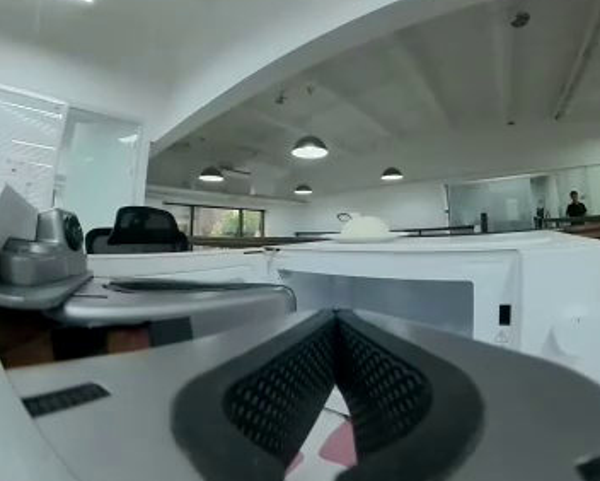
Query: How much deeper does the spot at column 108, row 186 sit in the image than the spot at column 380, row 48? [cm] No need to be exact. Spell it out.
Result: Forty-two centimetres.
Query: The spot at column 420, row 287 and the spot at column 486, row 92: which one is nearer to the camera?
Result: The spot at column 420, row 287.
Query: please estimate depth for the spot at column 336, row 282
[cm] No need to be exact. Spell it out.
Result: Fifty-eight centimetres.
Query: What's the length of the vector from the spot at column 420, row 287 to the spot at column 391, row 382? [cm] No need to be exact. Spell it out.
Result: Fifty centimetres.
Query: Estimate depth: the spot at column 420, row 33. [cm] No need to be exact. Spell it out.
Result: One hundred ninety-five centimetres.
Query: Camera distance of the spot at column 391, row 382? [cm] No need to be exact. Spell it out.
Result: Eight centimetres.
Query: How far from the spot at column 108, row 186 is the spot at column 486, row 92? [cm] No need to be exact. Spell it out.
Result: Five hundred nine centimetres.
